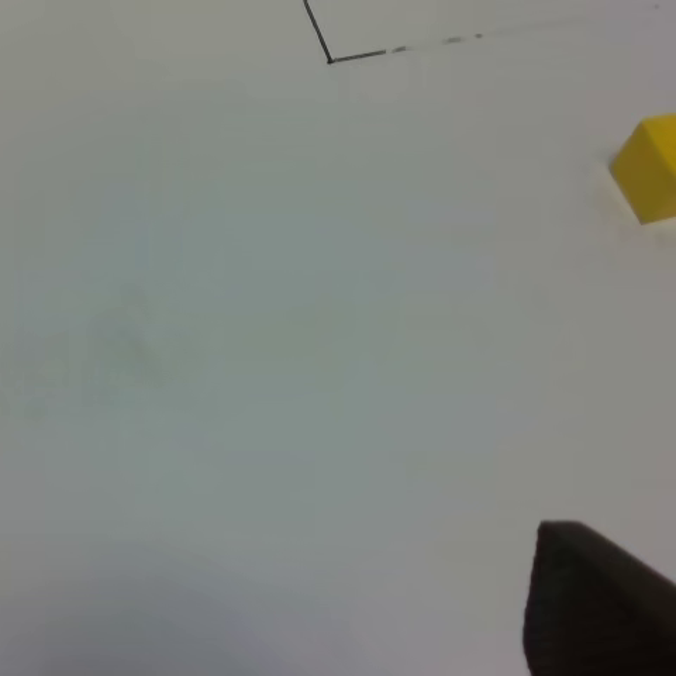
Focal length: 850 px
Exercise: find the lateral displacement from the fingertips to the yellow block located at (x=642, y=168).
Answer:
0.204 m right
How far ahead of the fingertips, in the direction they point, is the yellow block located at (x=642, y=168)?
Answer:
Roughly 0.330 m
